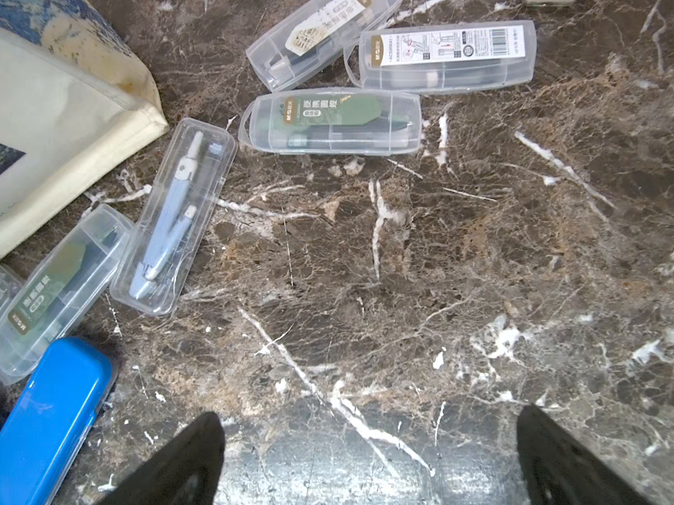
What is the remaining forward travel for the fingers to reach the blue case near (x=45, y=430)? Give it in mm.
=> 69 mm.
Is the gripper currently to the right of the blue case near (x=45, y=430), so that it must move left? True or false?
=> True.
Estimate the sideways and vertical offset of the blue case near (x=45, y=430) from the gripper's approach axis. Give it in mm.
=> Left by 222 mm, then down by 104 mm.
